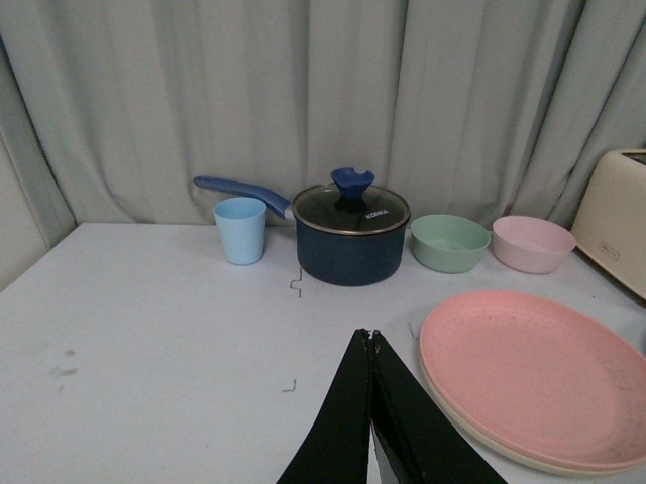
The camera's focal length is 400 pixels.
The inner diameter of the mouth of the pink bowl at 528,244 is 11.2 cm.
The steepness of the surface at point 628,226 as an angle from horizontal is 89 deg.
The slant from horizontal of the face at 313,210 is 2 deg.
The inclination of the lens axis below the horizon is 30 deg.
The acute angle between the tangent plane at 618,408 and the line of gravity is 70 deg.
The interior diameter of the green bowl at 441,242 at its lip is 11.2 cm.
